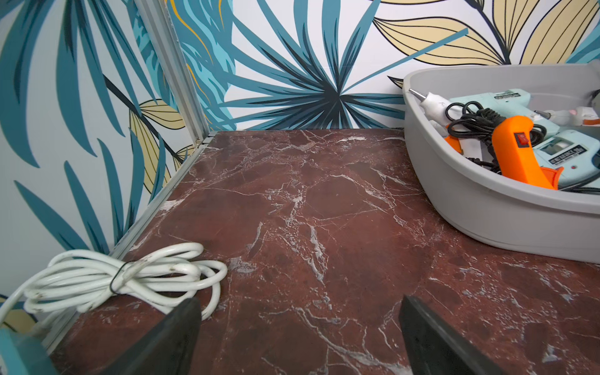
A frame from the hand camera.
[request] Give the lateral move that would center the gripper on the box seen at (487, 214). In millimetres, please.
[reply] 168 millimetres to the right
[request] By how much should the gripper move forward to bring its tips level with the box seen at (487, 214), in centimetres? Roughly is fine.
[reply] 9 centimetres
